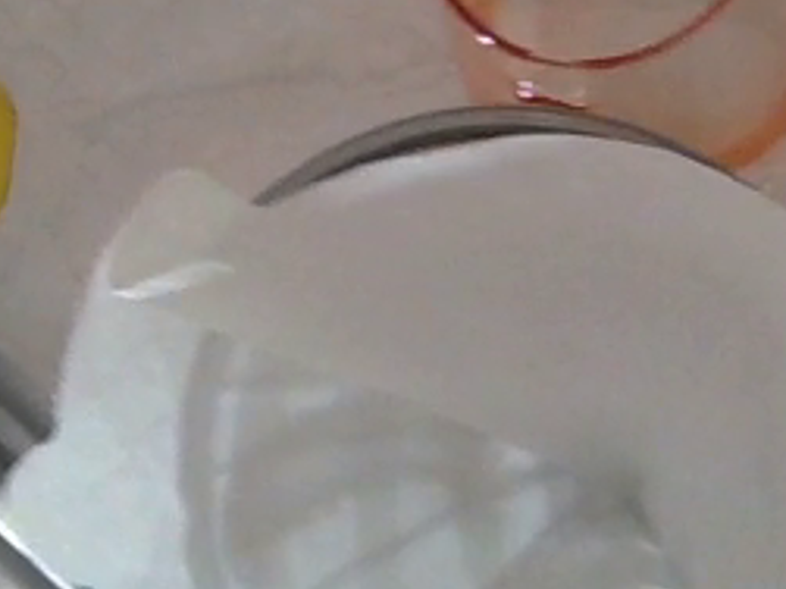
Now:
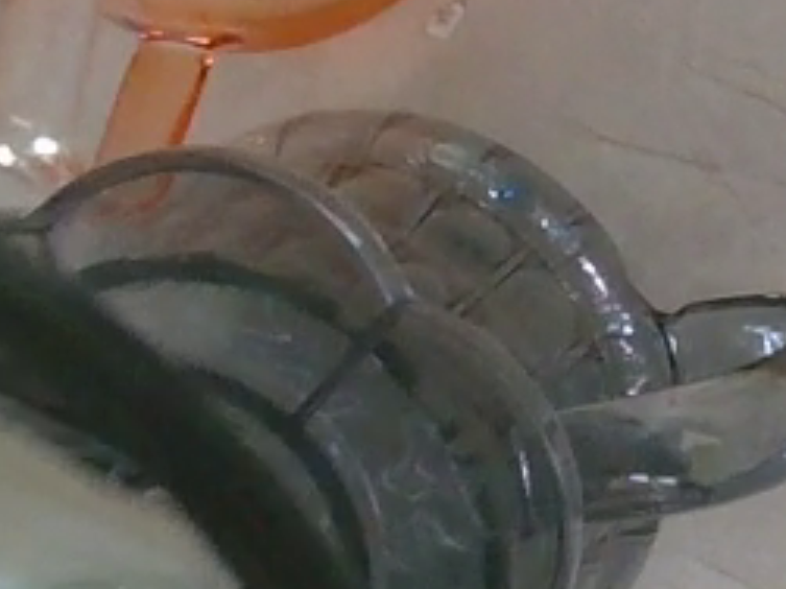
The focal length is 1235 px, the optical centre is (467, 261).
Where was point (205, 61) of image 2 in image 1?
hidden
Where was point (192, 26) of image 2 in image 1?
hidden
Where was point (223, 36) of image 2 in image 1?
hidden
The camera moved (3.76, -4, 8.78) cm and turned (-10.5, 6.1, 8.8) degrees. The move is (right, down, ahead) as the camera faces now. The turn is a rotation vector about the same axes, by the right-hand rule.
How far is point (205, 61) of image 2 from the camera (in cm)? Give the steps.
Same point in image 1: hidden, so can't triangulate
Depth: about 23.8 cm
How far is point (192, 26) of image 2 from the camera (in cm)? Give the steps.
Same point in image 1: hidden, so can't triangulate
Depth: about 23.8 cm
